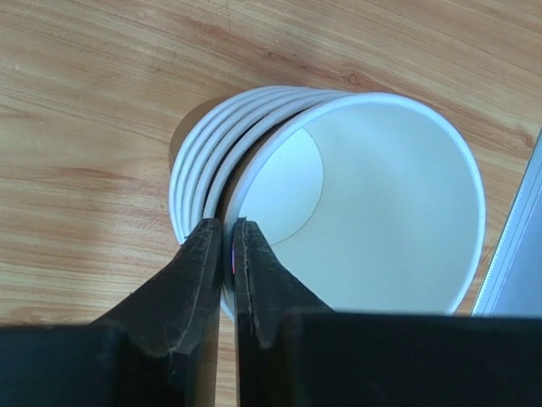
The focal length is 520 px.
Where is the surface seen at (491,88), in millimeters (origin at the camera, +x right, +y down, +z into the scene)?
(143, -75, 346)

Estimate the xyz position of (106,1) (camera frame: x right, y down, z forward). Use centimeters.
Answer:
(-8.5, -10.4, 25.6)

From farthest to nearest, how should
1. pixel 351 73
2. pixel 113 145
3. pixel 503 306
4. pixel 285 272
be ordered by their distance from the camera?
pixel 503 306 → pixel 351 73 → pixel 113 145 → pixel 285 272

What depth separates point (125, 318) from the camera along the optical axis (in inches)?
3.08

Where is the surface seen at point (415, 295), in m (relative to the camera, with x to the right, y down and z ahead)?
(0.048, 0.031, 0.181)

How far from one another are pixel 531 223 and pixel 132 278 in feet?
1.01

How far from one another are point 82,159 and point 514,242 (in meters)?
0.33

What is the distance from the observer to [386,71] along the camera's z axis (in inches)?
12.55

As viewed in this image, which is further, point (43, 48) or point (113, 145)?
point (113, 145)

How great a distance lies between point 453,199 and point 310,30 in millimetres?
162

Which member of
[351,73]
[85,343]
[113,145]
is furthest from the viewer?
[351,73]

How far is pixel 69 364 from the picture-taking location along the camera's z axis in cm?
3.3

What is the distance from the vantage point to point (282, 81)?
299mm

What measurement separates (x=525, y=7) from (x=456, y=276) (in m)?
0.24

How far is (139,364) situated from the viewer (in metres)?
0.04

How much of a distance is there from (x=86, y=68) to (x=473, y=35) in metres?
0.24

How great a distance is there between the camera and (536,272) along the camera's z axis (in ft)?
1.37

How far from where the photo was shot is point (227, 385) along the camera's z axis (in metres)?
0.34

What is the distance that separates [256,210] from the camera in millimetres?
215

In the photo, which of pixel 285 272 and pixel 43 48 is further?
pixel 43 48

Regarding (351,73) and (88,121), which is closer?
(88,121)

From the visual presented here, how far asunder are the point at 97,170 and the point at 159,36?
0.263ft

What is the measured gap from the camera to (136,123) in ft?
0.91
